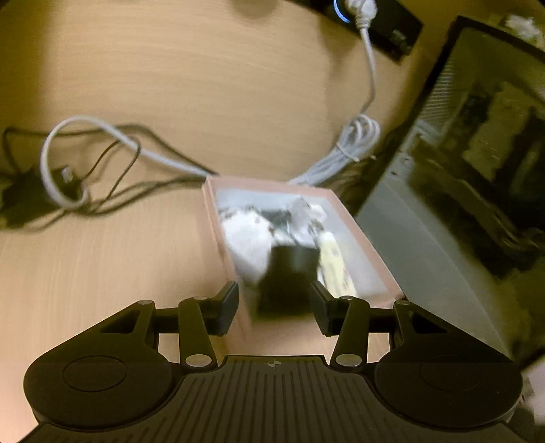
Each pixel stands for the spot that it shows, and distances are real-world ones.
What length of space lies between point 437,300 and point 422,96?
0.283 metres

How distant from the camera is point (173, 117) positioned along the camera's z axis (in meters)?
0.282

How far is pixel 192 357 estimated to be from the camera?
61mm

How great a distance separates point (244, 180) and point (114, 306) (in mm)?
211

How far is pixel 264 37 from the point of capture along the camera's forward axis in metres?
0.242

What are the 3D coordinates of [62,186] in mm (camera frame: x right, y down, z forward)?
(-261, -48, 234)

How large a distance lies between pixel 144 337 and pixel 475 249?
36.0cm

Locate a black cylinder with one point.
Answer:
(290, 276)

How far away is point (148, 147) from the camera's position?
29.1cm

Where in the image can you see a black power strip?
(374, 24)

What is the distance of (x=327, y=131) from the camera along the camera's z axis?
14.86 inches

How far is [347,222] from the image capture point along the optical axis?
360mm

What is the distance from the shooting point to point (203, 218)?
0.334m

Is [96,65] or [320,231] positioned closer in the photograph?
[96,65]

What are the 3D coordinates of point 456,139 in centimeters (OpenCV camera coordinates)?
(25.9, -12.2, 27.3)

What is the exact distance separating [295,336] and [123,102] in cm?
32.4

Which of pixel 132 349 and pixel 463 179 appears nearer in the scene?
pixel 132 349

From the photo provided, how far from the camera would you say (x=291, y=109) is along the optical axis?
330mm

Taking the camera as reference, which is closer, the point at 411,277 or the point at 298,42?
the point at 298,42
